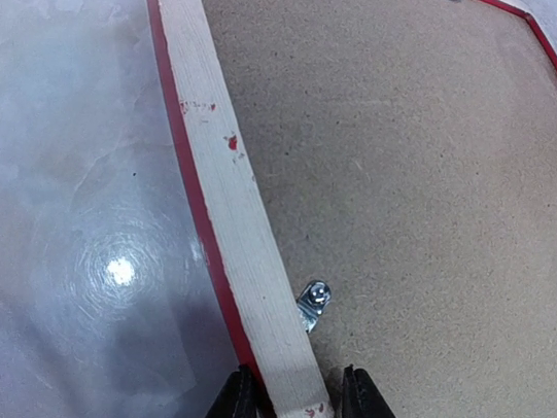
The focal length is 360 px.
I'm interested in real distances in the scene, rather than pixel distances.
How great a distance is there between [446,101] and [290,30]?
81mm

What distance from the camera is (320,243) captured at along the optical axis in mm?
115

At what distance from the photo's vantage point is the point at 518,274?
14.1cm

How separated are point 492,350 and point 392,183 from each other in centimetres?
8.2

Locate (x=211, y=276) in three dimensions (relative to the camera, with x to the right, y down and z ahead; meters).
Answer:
(-0.019, 0.020, 0.103)

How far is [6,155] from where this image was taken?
9.2 centimetres

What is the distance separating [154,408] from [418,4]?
0.755ft

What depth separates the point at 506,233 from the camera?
0.476 feet

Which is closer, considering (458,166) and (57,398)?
(57,398)

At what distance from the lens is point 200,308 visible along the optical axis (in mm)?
101

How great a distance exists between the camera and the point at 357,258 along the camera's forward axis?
0.384ft

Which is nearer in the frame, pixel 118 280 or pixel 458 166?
pixel 118 280

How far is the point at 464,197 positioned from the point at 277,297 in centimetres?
9.8

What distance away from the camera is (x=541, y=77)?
21.5 cm

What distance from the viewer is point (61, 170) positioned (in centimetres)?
9.8

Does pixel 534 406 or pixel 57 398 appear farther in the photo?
pixel 534 406

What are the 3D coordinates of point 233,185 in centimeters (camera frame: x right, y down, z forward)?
(-1.2, -0.6, 9.9)

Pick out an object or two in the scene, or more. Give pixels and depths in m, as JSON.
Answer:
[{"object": "small metal clip", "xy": [315, 302], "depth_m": 0.108}]
